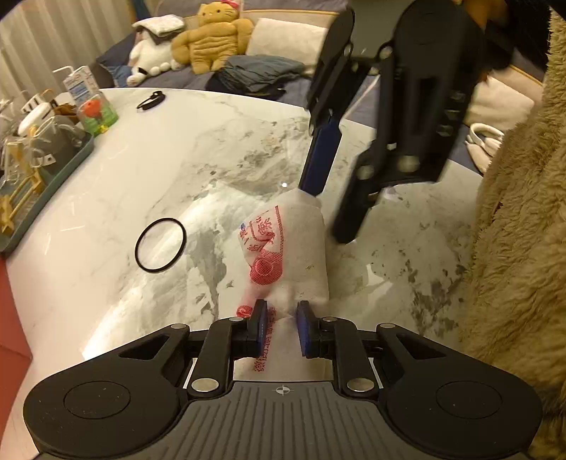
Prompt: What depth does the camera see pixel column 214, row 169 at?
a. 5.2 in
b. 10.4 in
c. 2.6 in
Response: b.

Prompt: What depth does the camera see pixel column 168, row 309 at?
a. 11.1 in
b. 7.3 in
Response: b.

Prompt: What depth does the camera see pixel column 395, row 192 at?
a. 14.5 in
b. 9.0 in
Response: b.

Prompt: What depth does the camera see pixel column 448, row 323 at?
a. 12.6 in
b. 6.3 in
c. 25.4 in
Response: b.

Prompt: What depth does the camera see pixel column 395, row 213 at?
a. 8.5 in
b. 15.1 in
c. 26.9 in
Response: a.

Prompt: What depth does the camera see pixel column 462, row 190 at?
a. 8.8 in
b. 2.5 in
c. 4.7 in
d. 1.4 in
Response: a.

